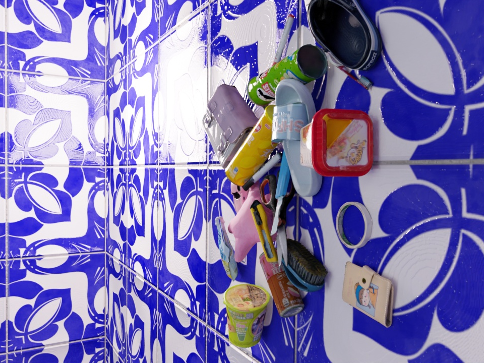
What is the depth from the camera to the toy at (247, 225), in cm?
108.7
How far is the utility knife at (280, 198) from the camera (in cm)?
99.5
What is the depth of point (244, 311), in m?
1.069
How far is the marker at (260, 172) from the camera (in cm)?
108.5
